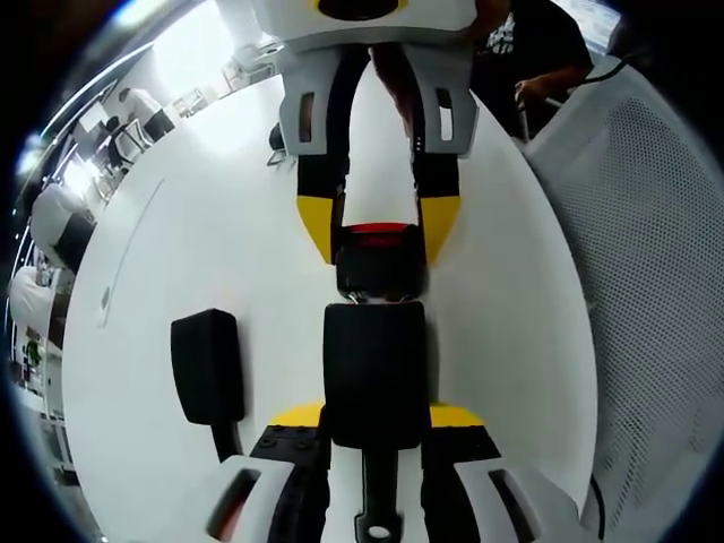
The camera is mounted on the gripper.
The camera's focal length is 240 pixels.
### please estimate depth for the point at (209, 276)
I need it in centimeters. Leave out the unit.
18.4

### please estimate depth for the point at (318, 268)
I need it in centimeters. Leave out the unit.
17.3

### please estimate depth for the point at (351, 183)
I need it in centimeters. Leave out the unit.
20.3

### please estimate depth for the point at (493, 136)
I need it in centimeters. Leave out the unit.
22.0

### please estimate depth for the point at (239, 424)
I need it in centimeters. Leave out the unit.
13.4

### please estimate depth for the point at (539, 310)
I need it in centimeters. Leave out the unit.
14.3

